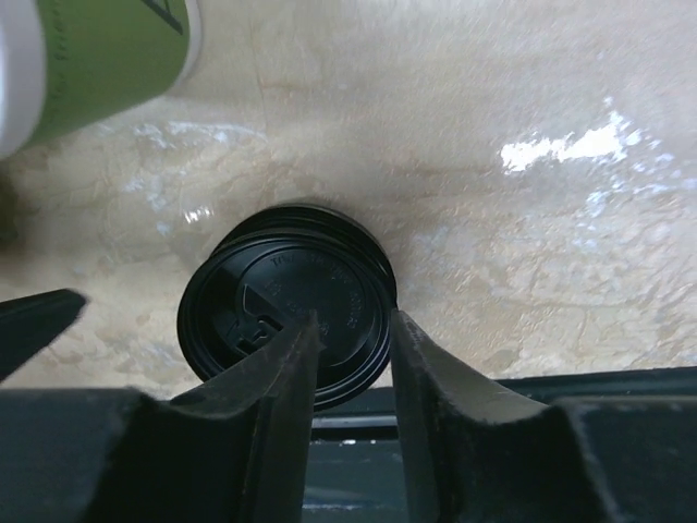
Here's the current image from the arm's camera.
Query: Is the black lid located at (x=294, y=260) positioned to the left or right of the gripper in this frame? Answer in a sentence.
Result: With the gripper as reference, the black lid located at (x=294, y=260) sits to the left.
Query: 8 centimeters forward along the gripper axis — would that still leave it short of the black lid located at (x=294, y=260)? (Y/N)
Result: N
